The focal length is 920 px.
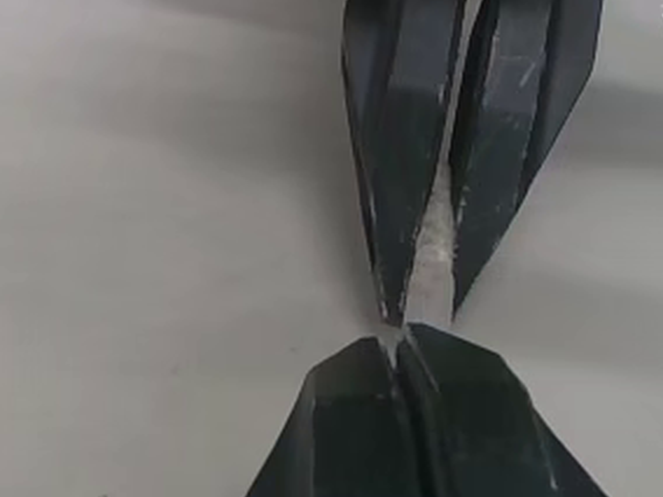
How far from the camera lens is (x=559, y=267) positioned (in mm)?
137

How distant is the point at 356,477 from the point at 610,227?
91 mm

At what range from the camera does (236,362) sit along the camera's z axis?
0.392 ft

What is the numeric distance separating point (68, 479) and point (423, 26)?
0.241ft

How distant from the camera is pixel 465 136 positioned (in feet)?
0.416

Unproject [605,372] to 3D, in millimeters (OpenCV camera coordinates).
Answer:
(37, 17, 126)

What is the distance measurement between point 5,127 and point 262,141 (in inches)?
1.64

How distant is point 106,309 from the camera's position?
124 mm

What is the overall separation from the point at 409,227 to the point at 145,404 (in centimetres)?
4.1

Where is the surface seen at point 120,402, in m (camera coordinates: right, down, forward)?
(-0.026, 0.019, 0.114)

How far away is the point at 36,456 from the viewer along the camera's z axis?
0.108 metres

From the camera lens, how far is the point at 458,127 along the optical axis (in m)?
0.131

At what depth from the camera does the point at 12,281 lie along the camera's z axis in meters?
0.126

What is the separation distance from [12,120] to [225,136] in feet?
0.115

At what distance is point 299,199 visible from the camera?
14.1 cm

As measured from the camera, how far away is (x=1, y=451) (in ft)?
0.354

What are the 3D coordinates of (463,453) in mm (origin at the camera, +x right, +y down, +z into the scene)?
(10, 15, 69)

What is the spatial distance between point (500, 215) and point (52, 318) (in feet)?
0.202
